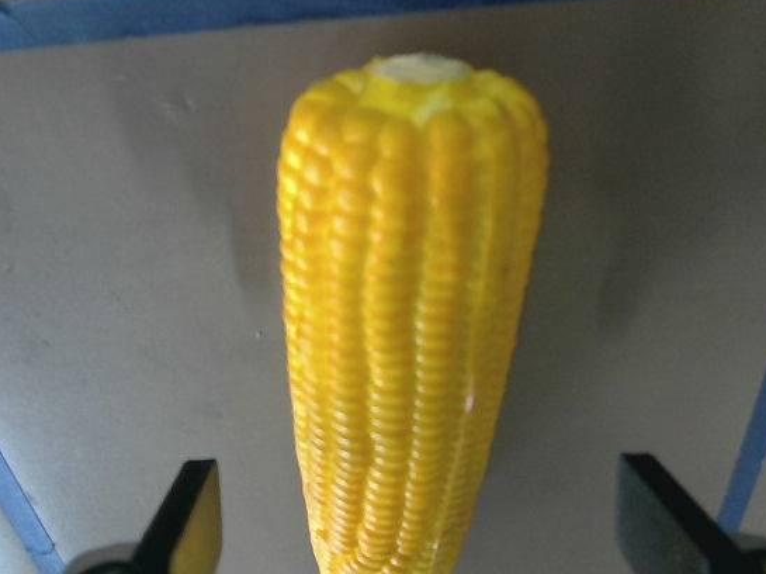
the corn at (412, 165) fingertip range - 90 millimetres
